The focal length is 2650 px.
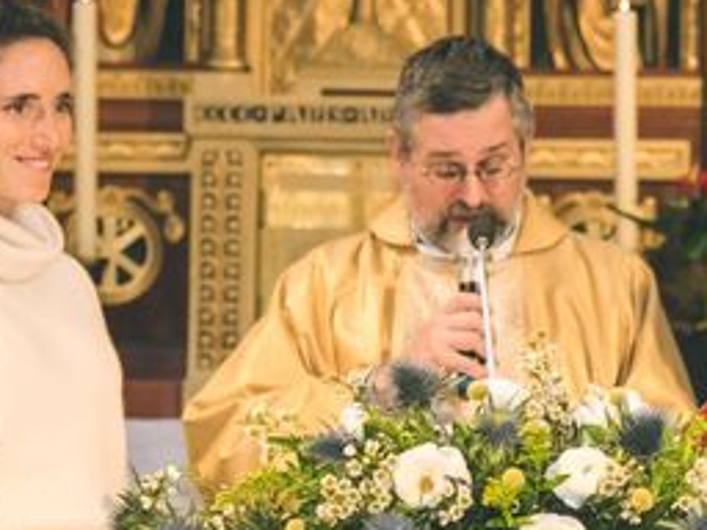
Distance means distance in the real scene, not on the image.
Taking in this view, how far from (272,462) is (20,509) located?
0.83m

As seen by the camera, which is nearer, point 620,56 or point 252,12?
point 620,56

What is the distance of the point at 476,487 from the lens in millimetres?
2497

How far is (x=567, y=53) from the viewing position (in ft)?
21.8

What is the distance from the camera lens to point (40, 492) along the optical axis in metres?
3.43

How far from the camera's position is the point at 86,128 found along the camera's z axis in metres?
5.37

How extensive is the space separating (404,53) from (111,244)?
2.76ft

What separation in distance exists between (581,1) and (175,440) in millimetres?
2067

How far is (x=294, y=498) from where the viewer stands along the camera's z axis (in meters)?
2.53

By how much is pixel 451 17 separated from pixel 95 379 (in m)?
3.04

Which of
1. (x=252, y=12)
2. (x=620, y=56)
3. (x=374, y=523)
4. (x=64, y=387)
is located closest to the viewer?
(x=374, y=523)

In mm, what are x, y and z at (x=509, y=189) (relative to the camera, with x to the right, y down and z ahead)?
(221, -107, 3747)

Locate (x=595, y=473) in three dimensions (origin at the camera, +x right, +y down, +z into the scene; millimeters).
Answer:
(224, 193, 2454)

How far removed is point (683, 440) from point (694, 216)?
288cm

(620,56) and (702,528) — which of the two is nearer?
(702,528)

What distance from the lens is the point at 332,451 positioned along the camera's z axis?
254 cm

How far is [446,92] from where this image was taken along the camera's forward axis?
3.65 meters

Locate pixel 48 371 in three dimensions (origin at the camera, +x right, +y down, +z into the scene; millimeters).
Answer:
(-399, 139, 3523)

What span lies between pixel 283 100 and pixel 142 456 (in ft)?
4.79

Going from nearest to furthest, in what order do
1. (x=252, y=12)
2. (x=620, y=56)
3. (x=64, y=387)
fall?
(x=64, y=387) → (x=620, y=56) → (x=252, y=12)

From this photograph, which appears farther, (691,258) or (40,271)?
(691,258)

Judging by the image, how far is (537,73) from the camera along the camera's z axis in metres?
6.49

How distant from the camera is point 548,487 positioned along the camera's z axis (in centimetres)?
249
